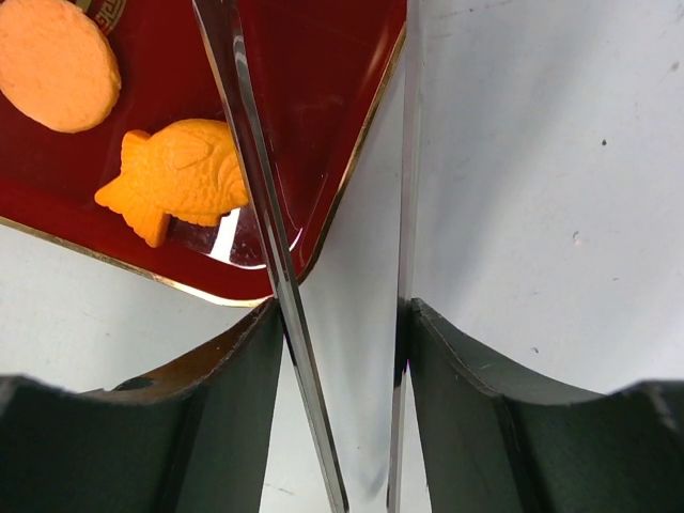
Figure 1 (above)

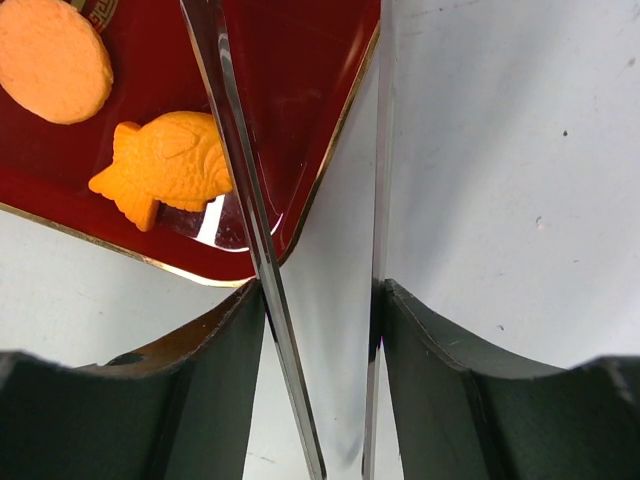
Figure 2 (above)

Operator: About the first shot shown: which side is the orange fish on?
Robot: Left
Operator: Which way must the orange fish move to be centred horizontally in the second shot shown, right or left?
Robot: Right
